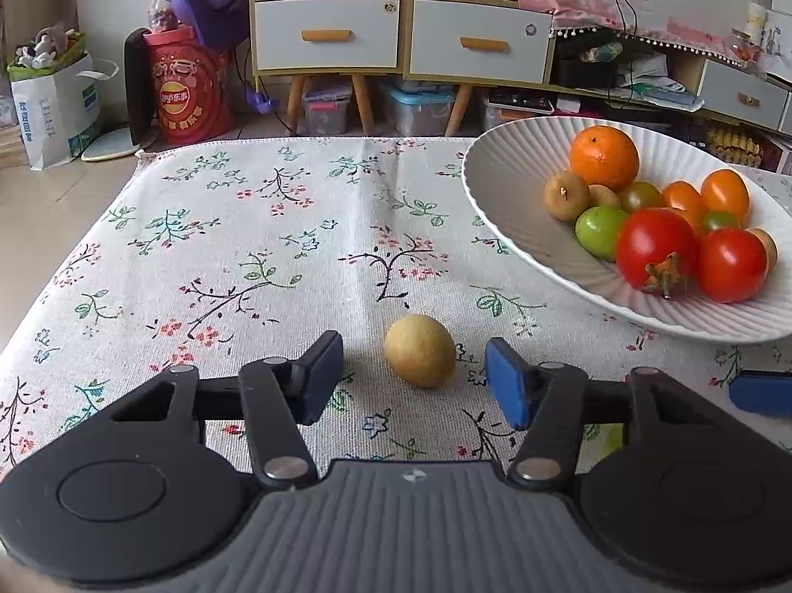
[request] Can you tell how far the flowery cloth is from the camera?
[reply] 21.6 cm
[request] Confirm or deny: the small yellow-brown fruit is wider than 4.3 cm. Return a boolean.
[reply] False
[request] Please tell me the depth of the small yellow-brown fruit as seen from the camera.
[reply] 14.6 cm
